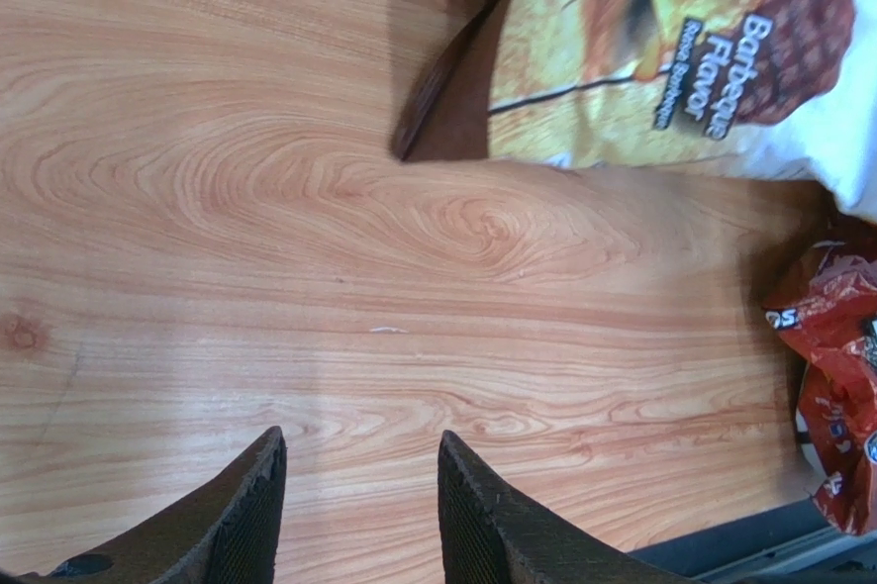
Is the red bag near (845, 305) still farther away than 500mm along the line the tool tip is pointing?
No.

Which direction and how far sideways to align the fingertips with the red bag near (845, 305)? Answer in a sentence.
The left-right offset of the red bag near (845, 305) with respect to the end effector is 0.284m right.

